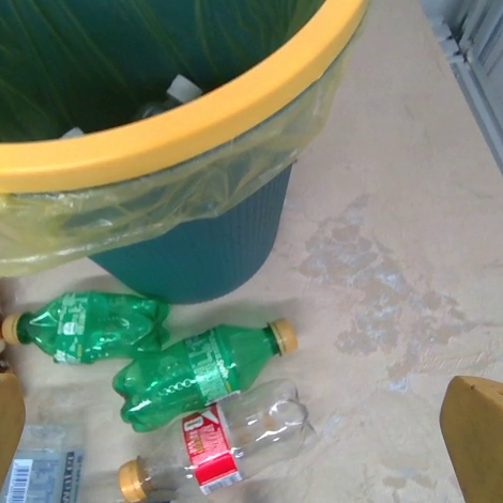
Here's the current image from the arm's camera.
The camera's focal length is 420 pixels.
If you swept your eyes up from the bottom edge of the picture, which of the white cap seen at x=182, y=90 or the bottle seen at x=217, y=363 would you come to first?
The bottle.
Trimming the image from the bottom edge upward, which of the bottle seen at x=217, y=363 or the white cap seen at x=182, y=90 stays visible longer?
The white cap.
